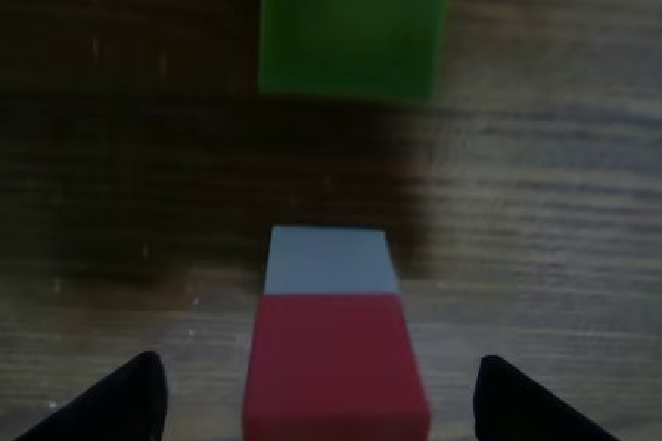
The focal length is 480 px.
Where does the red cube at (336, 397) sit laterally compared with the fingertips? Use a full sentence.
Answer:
The sideways correction needed to align the end effector with the red cube at (336, 397) is 0.4 centimetres right.
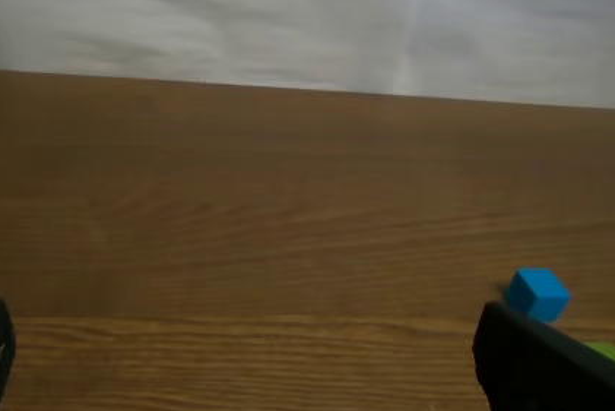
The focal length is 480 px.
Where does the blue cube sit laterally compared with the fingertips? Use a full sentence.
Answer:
The sideways correction needed to align the end effector with the blue cube is 19.0 centimetres right.
